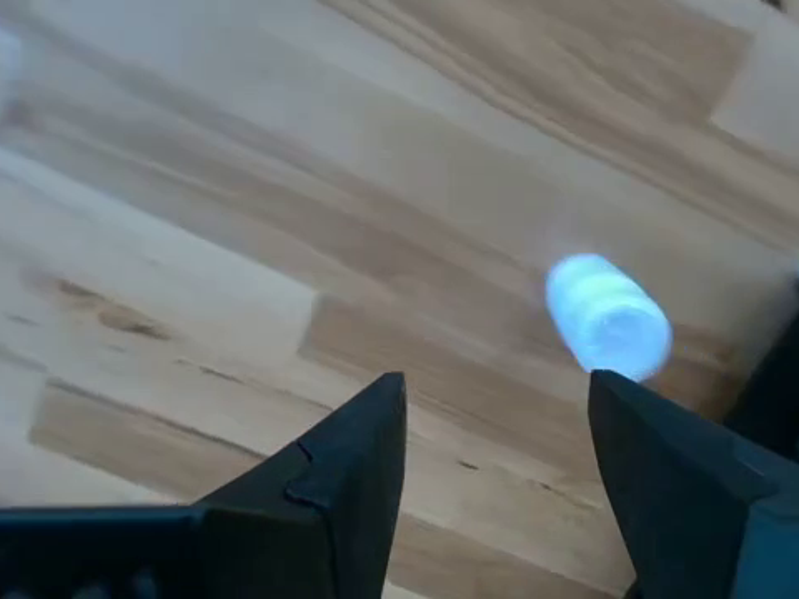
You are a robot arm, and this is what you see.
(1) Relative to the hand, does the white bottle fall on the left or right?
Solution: Right
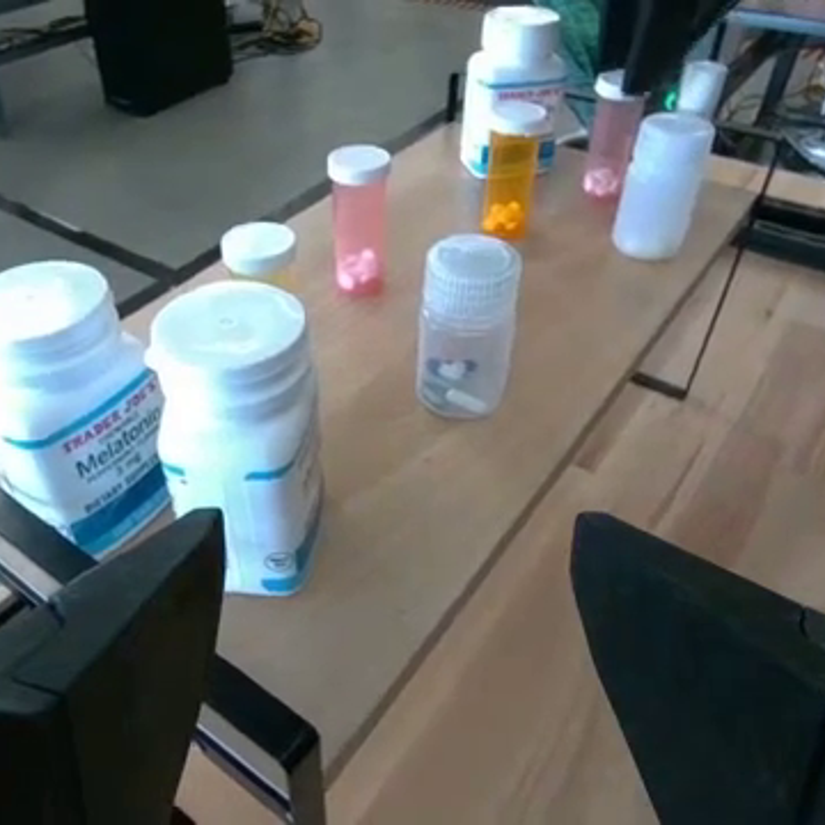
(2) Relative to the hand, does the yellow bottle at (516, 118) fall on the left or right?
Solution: Right
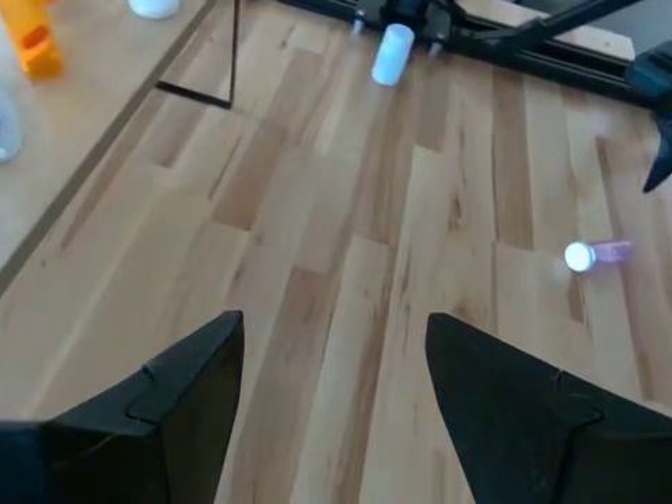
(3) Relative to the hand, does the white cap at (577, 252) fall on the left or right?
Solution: Right
